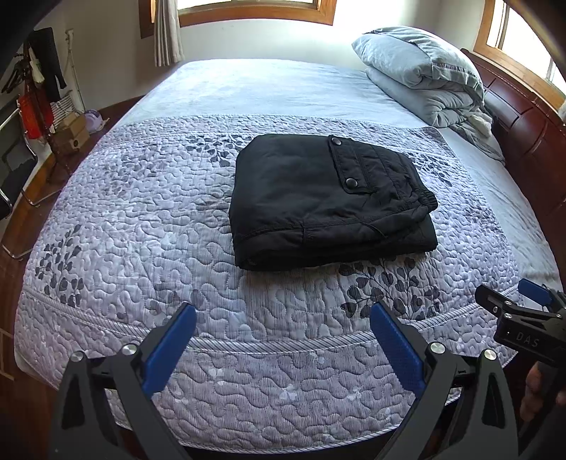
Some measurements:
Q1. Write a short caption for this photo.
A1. A folded dark garment lies on a quilted, leaf-patterned bedspread in front of robot grippers.

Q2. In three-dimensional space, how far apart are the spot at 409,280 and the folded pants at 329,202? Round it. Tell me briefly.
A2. Close to 19 centimetres.

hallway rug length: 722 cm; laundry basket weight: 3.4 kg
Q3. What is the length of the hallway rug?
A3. 722 cm

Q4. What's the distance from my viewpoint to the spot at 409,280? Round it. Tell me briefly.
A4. Somewhere near 31 centimetres.

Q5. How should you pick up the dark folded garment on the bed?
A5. Pinch a folded edge and lift gently.

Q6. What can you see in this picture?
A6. You can see a dark folded garment on a bed with a grey floral quilt, a bundled pale blue comforter near the headboard, and black gripper parts with blue tips in the foreground.

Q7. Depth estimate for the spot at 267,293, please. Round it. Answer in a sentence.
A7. The camera is 28 centimetres from the spot at 267,293.

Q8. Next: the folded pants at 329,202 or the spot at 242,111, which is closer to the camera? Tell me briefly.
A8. Looks like the folded pants at 329,202.

